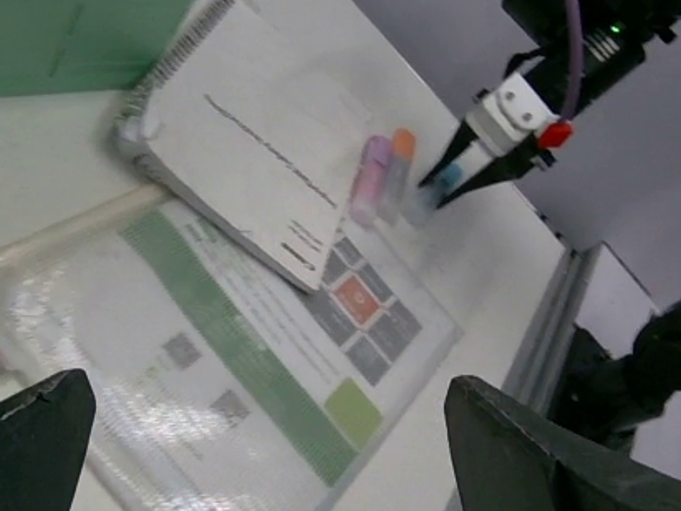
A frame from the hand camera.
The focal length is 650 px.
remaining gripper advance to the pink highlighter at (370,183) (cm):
37.0
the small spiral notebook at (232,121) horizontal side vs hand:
left
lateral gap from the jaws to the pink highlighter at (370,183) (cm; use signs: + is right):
+7.4
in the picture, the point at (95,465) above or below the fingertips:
below
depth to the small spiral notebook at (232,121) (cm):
49.6
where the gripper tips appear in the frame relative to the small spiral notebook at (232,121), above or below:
below
